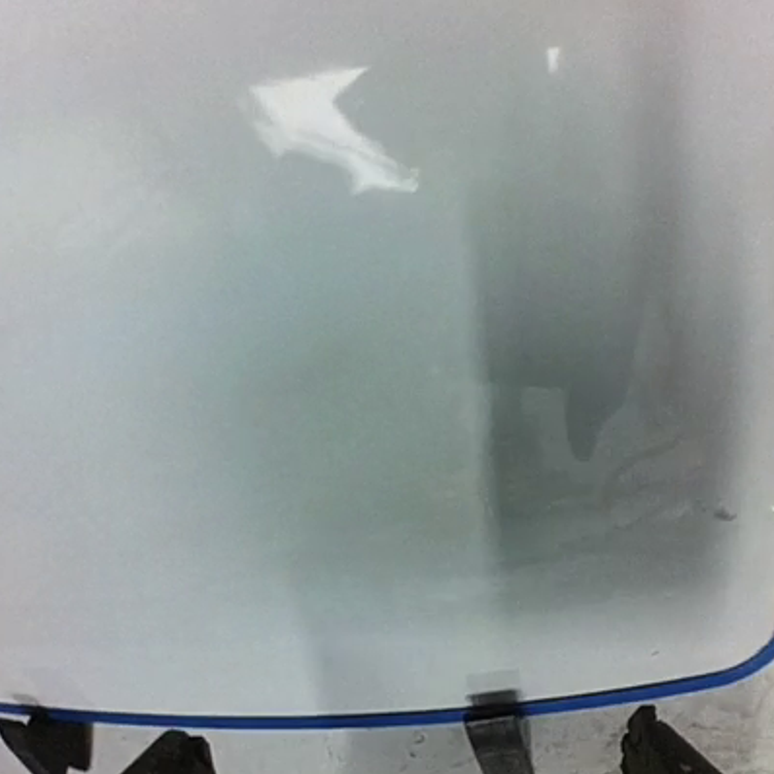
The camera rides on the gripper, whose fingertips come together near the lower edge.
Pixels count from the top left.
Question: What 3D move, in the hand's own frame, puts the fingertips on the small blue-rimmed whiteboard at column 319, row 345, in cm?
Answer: It's 1.8 cm left, 4.9 cm up and 5.0 cm forward in the gripper's frame.

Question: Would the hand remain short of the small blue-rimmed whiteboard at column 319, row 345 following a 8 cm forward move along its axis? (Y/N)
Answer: N

